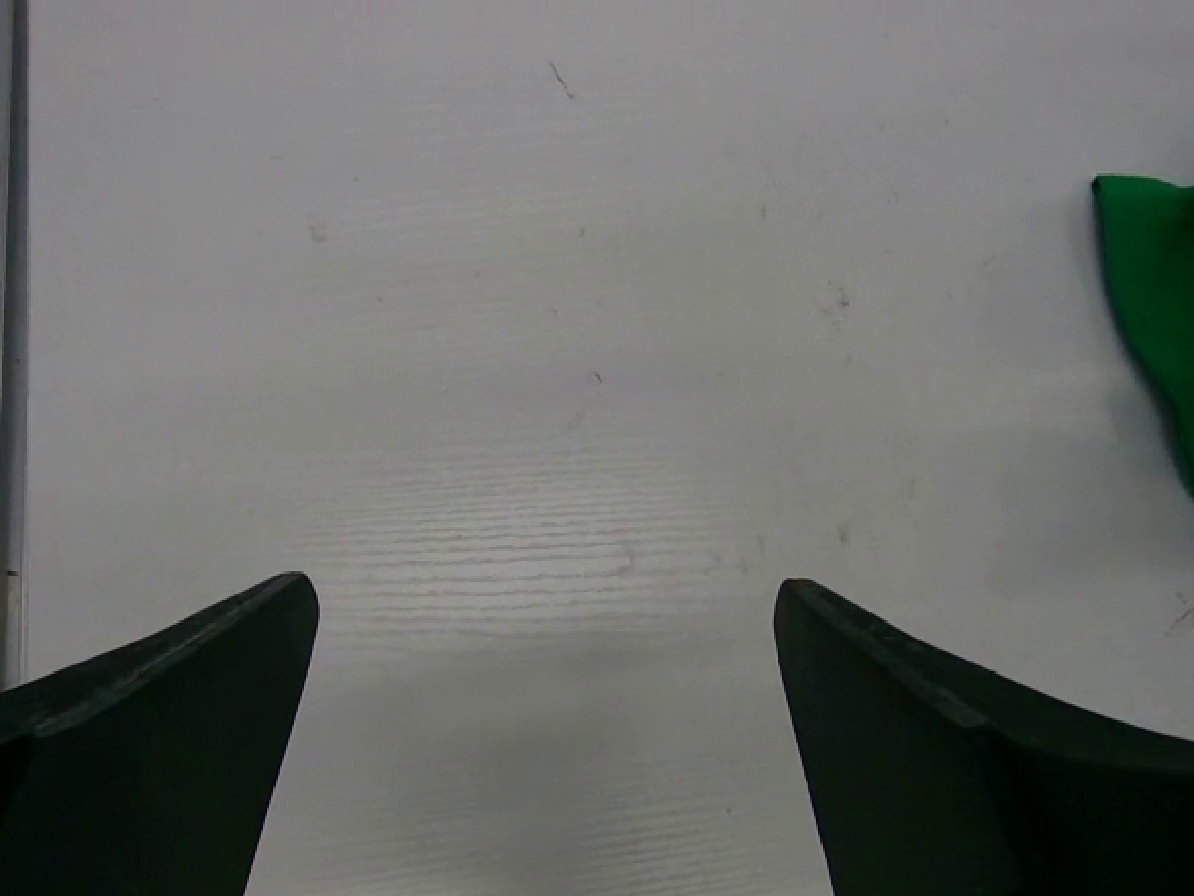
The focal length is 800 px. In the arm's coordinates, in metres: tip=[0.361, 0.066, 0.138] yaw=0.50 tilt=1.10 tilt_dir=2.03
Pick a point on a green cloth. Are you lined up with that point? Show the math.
Green cloth: at (1164, 235)
Going straight down, the gripper lands at: (531, 629)
Gap right in the image ≈ 0.238 m
Gap up in the image ≈ 0.147 m
Image right, in the arm's axes = (cos(yaw), sin(yaw)) = (cos(0.50), sin(0.50)) = (0.878, 0.479)
Image up, in the arm's axes = (-sin(yaw), cos(yaw)) = (-0.479, 0.878)
Move = gap right · image right + gap up · image up = 0.238 · (0.878, 0.479) + 0.147 · (-0.479, 0.878) = (0.139, 0.243) m
New position = tip + move = (0.361, 0.066) + (0.139, 0.243) = (0.500, 0.309) m
Distance to move = √(0.139² + 0.243²) = 0.280 m
Lined up (within 0.02 m)? 0.280 ≥ 0.02, so no
